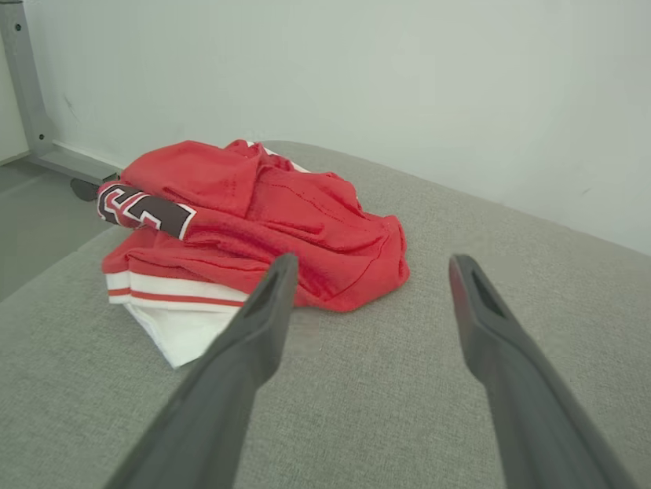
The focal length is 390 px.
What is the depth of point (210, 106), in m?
0.724
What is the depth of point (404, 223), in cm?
38.6
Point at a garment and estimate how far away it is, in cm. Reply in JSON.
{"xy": [224, 208], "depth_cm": 25.7}
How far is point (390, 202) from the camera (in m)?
0.420
